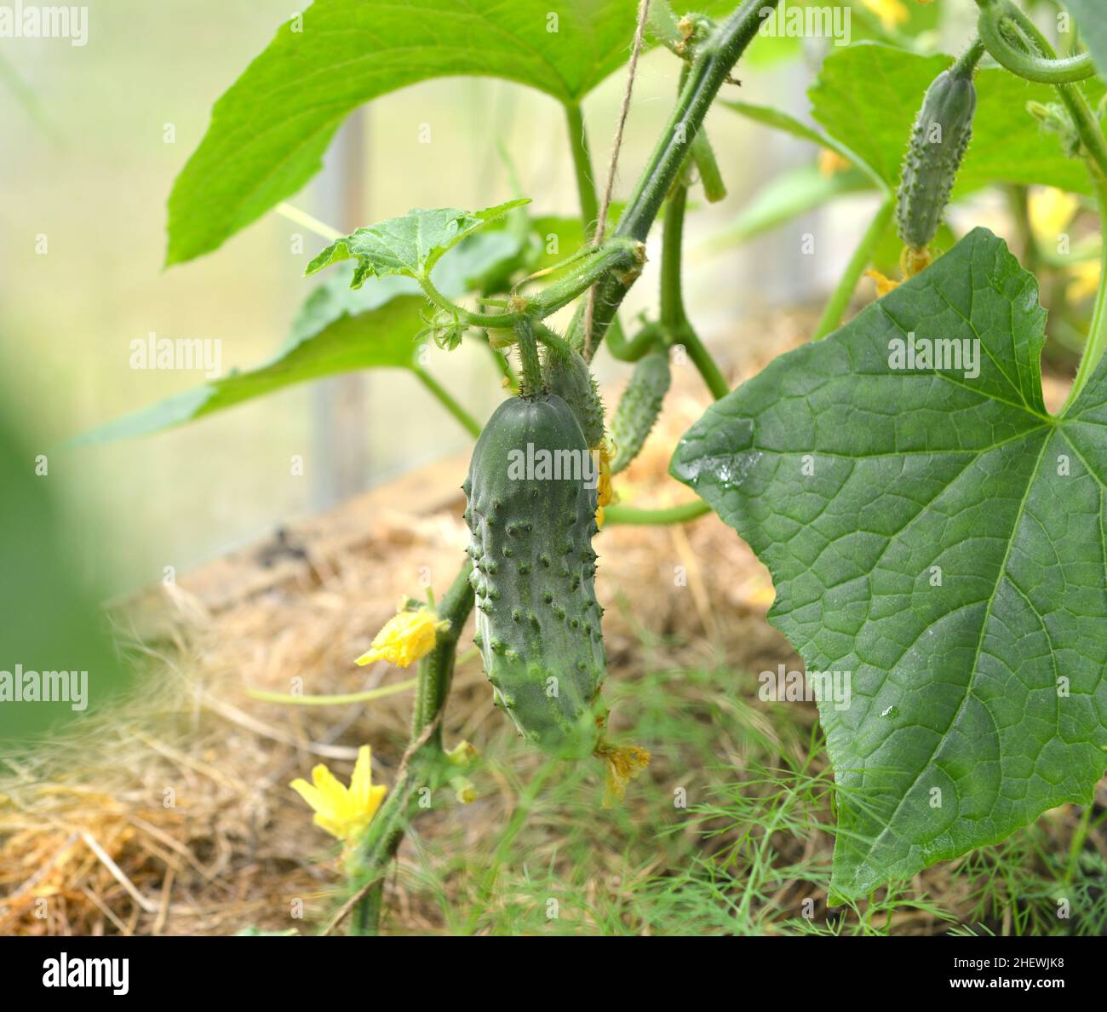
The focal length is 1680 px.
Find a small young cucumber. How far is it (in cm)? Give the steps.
Location: (539, 572)
Edge pixels: (523, 396), (556, 756)
Apparent span = √((556 - 523)² + (756 - 396)²) = 362 px
True span ≈ 9.3 cm
Distance from the camera = focal length × true span / apparent span = 1680 × 9.3 / 362 = 43.2 cm
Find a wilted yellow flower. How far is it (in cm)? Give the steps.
Location: (342, 800)
Edge pixels: (306, 802), (387, 793)
Apparent span = √((387 - 306)² + (802 - 793)²) = 81 px
True span ≈ 2.5 cm
Distance from the camera = focal length × true span / apparent span = 1680 × 2.5 / 81 = 51.9 cm
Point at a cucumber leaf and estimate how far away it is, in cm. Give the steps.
Location: (406, 243)
Edge pixels: (305, 272), (528, 200)
Apparent span = √((528 - 305)² + (272 - 200)²) = 234 px
True span ≈ 5.7 cm
Distance from the camera = focal length × true span / apparent span = 1680 × 5.7 / 234 = 40.9 cm
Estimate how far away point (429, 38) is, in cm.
55.0
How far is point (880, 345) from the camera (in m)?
0.48
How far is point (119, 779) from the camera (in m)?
0.65
